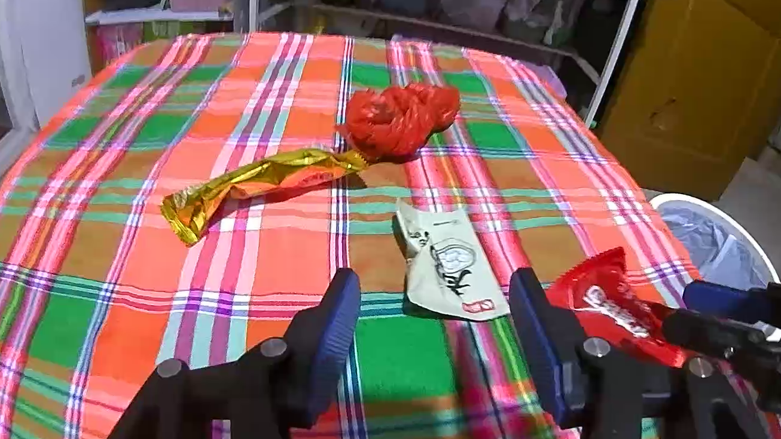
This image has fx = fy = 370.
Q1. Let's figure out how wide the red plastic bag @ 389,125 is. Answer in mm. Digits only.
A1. 52

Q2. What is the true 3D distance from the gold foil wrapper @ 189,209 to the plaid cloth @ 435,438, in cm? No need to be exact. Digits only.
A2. 17

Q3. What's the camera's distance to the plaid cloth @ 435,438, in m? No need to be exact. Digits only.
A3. 0.13

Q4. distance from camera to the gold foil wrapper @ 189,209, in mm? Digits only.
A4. 172

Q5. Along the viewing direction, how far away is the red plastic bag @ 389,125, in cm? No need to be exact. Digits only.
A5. 25

